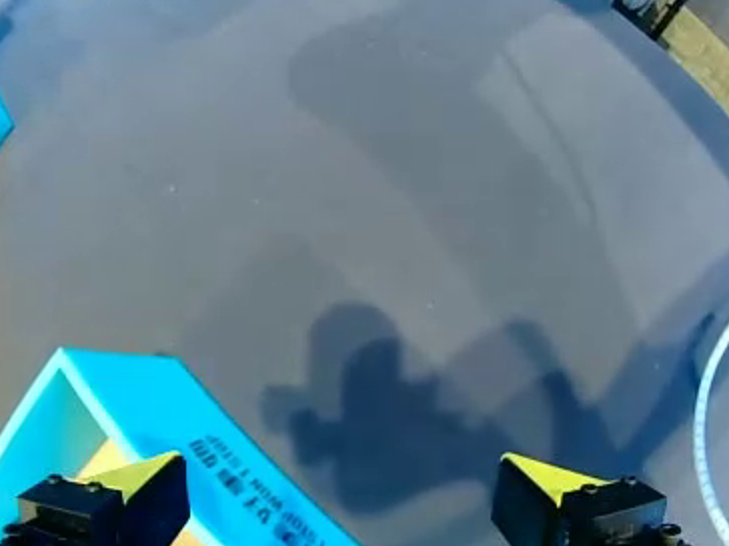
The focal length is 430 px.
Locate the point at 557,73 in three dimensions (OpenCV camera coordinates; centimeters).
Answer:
(20.3, -21.2, 37.6)

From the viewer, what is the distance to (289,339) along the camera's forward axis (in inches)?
12.72

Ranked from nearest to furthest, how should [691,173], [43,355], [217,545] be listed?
[217,545], [43,355], [691,173]

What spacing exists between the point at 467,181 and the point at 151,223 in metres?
0.282

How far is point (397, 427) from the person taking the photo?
12.05 inches

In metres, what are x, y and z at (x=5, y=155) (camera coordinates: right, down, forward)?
(-0.455, -0.163, 0.382)

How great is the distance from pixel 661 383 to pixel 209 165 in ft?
1.504

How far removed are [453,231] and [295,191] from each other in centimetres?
13.5

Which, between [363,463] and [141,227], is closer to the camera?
[363,463]

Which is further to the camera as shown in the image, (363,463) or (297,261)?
(297,261)

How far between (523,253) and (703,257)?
8.50 inches

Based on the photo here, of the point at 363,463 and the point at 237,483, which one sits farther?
the point at 363,463

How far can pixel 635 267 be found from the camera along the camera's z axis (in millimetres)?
330

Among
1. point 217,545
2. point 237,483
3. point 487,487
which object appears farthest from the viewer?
point 487,487

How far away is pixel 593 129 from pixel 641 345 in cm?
21.1

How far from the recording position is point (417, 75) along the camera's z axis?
37.5 centimetres

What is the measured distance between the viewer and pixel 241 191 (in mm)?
352

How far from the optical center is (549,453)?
29.7 cm

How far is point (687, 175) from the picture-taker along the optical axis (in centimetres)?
35.0

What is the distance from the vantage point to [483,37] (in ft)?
1.267

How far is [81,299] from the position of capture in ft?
1.102

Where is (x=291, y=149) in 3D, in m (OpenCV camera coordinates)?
(-0.063, -0.110, 0.360)

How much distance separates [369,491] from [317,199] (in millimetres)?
239
